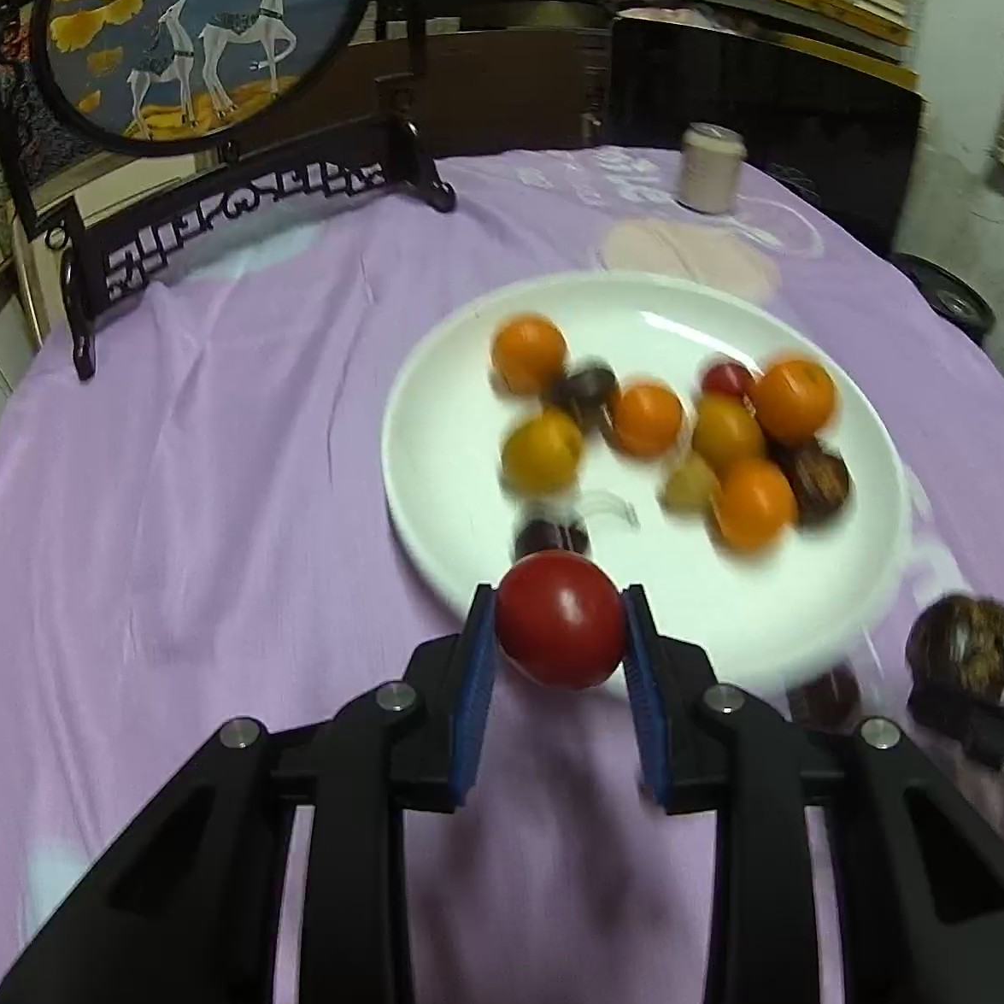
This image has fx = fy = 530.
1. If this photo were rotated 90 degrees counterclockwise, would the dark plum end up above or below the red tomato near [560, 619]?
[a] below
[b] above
[b]
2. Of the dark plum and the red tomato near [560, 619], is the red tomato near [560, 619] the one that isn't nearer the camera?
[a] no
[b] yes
[a]
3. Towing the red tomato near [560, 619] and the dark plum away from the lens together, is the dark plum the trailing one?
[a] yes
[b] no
[b]
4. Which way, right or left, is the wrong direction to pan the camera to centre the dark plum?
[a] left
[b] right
[a]
